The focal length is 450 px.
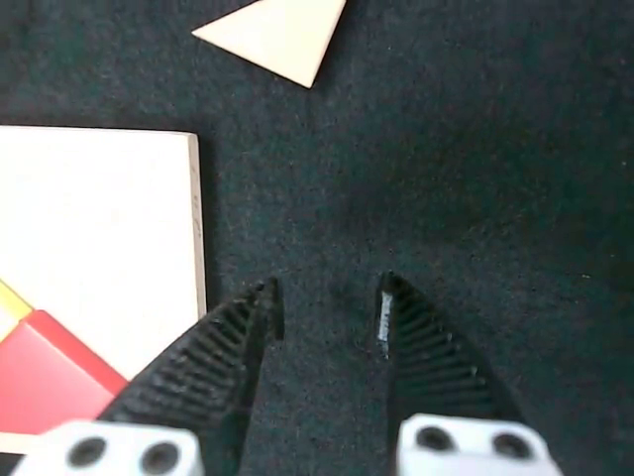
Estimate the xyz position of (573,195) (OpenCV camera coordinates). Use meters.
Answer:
(0.079, -0.010, 0.136)

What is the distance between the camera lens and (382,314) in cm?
12.0

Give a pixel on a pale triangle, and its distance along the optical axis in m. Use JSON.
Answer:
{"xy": [277, 30], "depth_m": 0.124}

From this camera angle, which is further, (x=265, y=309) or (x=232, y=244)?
(x=232, y=244)

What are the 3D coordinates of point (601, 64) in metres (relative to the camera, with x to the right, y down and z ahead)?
(0.081, -0.046, 0.126)

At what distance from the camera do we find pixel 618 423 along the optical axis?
158 mm

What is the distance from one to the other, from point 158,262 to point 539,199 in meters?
0.123

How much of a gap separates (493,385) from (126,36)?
0.133 m

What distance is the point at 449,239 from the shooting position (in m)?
0.143

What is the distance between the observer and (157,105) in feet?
0.451

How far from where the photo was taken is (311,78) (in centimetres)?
12.6

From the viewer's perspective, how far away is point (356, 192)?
0.141 m

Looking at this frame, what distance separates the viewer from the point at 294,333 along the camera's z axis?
15.7 cm

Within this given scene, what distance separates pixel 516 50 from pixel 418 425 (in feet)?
0.343

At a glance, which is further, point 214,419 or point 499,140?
point 499,140

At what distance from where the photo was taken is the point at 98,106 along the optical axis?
13.9 centimetres

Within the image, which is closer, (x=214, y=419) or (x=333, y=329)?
(x=214, y=419)
